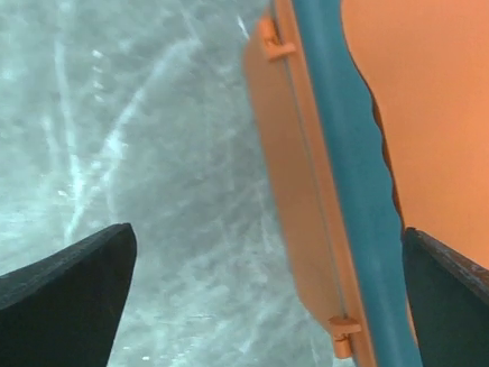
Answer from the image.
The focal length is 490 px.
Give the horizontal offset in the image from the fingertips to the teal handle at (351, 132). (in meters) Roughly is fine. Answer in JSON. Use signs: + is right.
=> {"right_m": 0.03}
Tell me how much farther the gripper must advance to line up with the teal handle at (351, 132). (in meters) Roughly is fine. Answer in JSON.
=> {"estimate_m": 0.06}
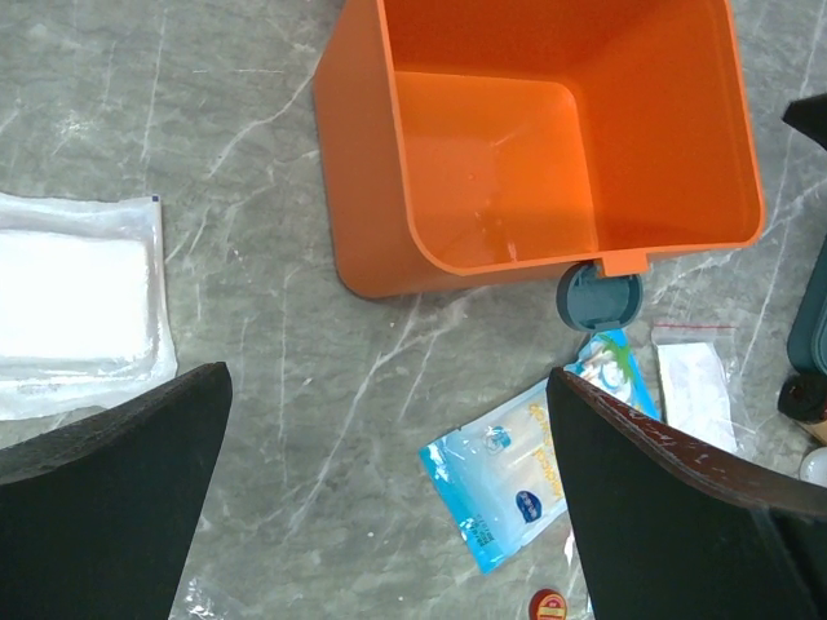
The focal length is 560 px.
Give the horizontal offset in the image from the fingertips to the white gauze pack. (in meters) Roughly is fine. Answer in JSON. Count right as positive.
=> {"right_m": -0.16}
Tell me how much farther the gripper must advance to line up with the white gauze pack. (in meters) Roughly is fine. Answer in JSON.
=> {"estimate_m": 0.09}
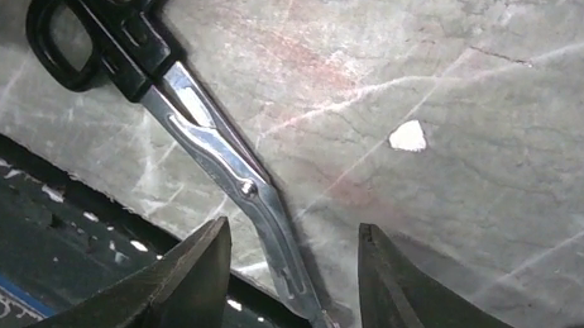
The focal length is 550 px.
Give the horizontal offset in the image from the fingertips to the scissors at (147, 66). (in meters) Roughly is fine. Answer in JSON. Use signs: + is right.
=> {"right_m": -0.04}
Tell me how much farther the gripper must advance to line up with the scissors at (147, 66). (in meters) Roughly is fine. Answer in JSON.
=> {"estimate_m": 0.05}
